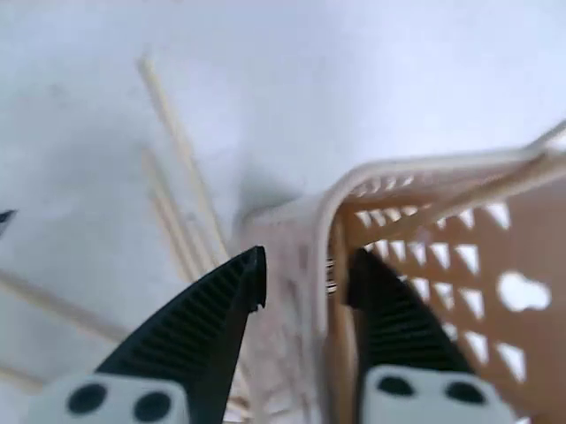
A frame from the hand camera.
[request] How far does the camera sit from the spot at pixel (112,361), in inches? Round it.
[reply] 3 in
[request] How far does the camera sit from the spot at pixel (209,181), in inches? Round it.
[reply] 10 in
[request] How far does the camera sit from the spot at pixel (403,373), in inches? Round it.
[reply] 3 in
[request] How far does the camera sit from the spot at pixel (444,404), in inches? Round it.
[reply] 3 in
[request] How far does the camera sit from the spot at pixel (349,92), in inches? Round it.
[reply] 11 in
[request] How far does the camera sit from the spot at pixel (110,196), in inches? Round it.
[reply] 9 in
